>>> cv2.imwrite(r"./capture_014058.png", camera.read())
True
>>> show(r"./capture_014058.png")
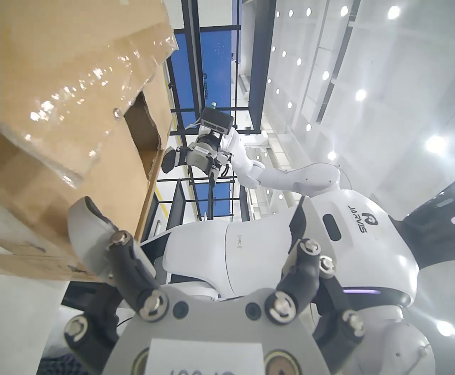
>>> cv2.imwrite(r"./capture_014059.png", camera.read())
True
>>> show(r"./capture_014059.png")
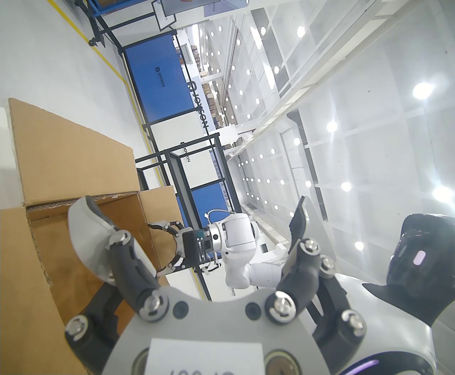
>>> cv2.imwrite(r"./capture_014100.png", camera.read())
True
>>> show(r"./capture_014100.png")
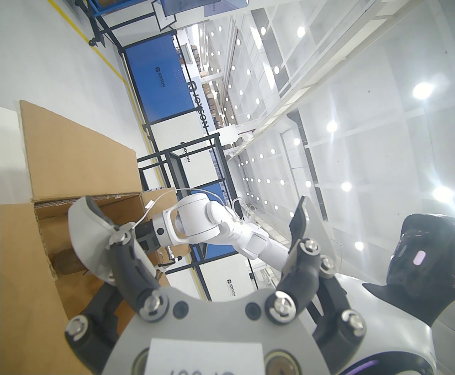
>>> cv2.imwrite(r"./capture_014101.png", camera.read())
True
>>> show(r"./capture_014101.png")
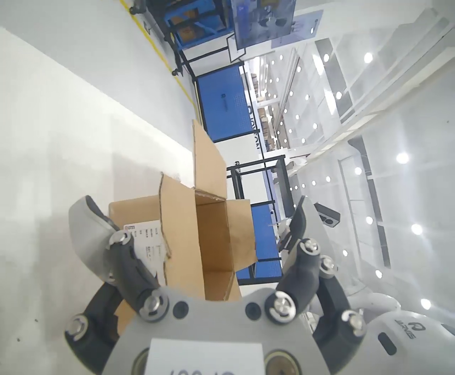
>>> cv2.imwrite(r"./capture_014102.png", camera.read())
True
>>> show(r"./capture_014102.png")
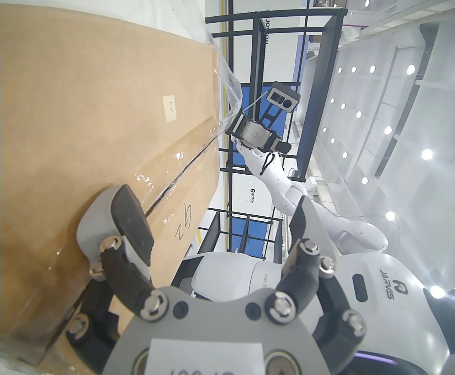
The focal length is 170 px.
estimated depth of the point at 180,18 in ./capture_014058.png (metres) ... 2.1
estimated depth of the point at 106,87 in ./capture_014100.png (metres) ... 2.1
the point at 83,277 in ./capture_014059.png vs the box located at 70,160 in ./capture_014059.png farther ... point at 83,277 in ./capture_014059.png
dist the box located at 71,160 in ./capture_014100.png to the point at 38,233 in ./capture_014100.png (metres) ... 0.1
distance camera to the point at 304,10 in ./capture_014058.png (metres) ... 4.3
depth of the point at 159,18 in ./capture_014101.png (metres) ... 2.0
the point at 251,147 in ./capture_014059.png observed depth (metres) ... 6.9
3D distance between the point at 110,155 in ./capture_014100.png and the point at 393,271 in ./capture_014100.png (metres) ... 0.7
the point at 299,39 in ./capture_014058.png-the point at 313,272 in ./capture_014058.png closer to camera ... point at 313,272 in ./capture_014058.png
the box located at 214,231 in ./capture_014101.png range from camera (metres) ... 0.6
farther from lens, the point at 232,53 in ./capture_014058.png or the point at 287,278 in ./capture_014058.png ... point at 232,53 in ./capture_014058.png
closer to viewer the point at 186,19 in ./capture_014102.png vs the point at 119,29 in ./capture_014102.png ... point at 119,29 in ./capture_014102.png
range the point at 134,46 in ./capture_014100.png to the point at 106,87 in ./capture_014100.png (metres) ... 1.5
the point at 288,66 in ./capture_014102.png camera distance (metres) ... 2.4
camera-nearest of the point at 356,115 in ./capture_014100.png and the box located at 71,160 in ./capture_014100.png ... box located at 71,160 in ./capture_014100.png
